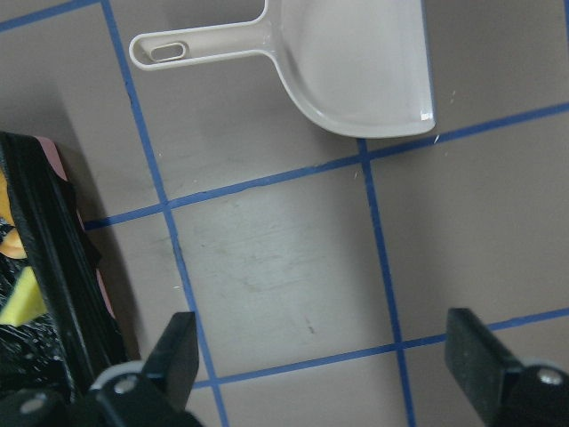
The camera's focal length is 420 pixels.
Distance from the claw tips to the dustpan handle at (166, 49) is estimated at 0.310 m.
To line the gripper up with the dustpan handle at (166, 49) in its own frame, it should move 0.129 m left and 0.137 m up.
